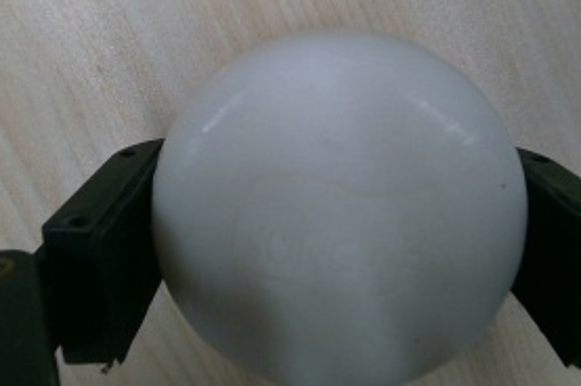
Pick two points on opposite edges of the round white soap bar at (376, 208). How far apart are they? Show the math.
Actual span: about 5.8 cm
Edge pixels: (154, 208), (525, 208)
Apparent span = 525 - 154 = 371 px
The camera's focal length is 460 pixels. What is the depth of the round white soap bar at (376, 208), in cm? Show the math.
Depth = focal length * actual span / apparent span = 460 * 5.8 / 371 = 7.2 cm
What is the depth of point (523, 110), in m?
0.107
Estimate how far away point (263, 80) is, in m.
0.067
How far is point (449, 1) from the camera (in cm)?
10.3
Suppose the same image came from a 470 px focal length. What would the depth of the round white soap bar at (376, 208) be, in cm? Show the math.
Depth = focal length * actual span / apparent span = 470 * 5.8 / 371 = 7.3 cm
